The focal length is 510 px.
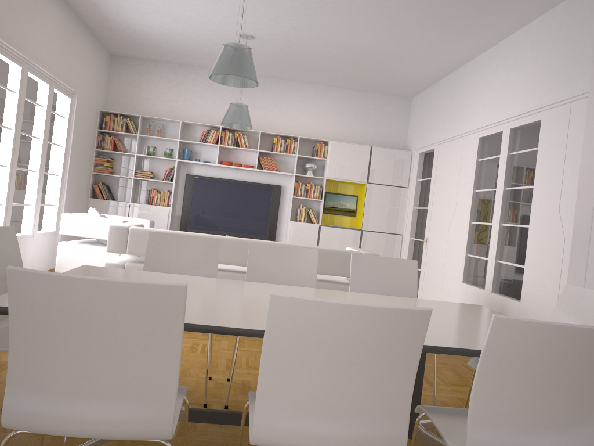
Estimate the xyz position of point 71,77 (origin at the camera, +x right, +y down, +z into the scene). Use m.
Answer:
(-3.09, -1.84, 7.05)

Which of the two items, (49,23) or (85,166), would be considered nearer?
(49,23)

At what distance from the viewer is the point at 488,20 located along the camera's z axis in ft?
18.5

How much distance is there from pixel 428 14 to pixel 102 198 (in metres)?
5.83

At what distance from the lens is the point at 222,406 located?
2963 mm

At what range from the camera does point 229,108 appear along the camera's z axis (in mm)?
6974

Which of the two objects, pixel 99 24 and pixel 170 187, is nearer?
pixel 99 24

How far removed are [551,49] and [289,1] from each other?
279 centimetres

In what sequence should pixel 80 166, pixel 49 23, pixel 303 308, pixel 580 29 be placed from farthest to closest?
1. pixel 80 166
2. pixel 49 23
3. pixel 580 29
4. pixel 303 308

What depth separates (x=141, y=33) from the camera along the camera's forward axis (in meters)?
7.52

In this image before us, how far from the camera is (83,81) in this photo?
7.54 m

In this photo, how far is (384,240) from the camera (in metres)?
9.00

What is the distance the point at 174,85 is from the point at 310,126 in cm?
248

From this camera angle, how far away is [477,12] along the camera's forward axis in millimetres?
5468

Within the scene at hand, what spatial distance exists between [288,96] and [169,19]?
9.47 feet

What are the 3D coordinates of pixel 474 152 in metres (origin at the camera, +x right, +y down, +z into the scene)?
(2.27, -0.76, 6.57)

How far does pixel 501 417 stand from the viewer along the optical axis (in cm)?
158

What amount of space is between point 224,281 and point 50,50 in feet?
15.7

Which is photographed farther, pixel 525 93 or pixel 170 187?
pixel 170 187

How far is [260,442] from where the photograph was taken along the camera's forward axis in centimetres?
151

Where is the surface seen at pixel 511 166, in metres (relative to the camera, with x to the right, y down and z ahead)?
(2.38, -0.50, 5.70)

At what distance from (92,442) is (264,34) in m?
5.87

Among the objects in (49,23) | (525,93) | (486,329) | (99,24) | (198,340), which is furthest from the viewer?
(99,24)
